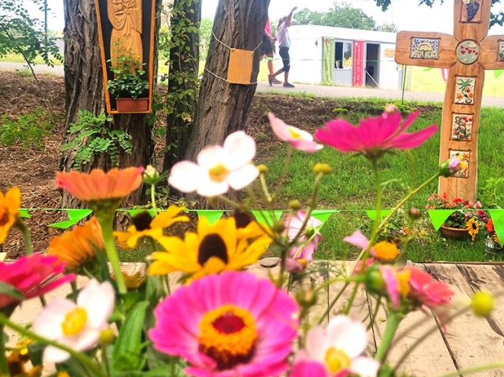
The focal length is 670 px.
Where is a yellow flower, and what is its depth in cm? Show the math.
Pixel: (209, 250)
Edges: (151, 263), (270, 240)
Size in pixels = √((270 − 151)² + (263 − 240)²) = 121 px
Actual size ≈ 7.4 cm
Distance from the camera = focal length × actual size ÷ size in pixels = 670 × 7.4 ÷ 121 = 41.0 cm
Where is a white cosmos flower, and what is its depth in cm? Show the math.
Pixel: (217, 167)
Edges: (171, 186), (256, 152)
Size in pixels = √((256 − 171)² + (186 − 152)²) = 92 px
Actual size ≈ 5.7 cm
Distance from the camera = focal length × actual size ÷ size in pixels = 670 × 5.7 ÷ 92 = 41.5 cm
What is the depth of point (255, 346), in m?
0.381
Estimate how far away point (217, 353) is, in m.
0.378
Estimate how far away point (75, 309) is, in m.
0.389
